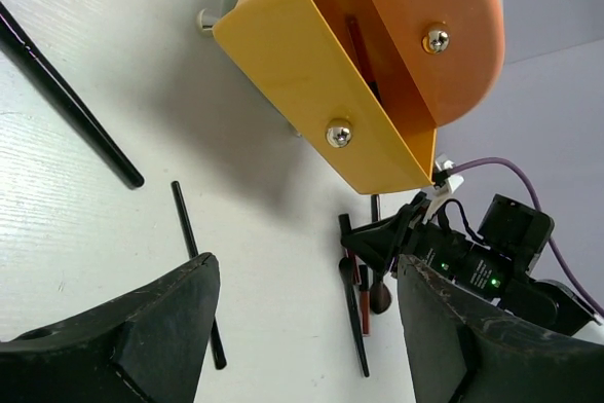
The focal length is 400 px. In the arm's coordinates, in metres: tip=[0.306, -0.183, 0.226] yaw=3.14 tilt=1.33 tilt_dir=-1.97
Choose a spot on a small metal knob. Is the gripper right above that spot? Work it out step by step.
Small metal knob: pixel (339, 131)
Where the gripper would land: (44, 281)
Offset right in the picture ≈ 0.129 m
Offset up in the picture ≈ 0.118 m
Picture right, in the arm's axes = (cos(yaw), sin(yaw)) = (cos(3.14), sin(3.14)) = (-1.000, 0.002)
Picture up, in the arm's axes = (-sin(yaw), cos(yaw)) = (-0.002, -1.000)
Move = offset right × picture right + offset up × picture up = 0.129 × (-1.000, 0.002) + 0.118 × (-0.002, -1.000) = (-0.129, -0.118) m
Target = tip + move = (0.306, -0.183) + (-0.129, -0.118) = (0.177, -0.301) m
Length of the move = √((-0.129)² + (-0.118)²) = 0.175 m
Lined up (within 0.02 m)? 0.175 ≥ 0.02, so no
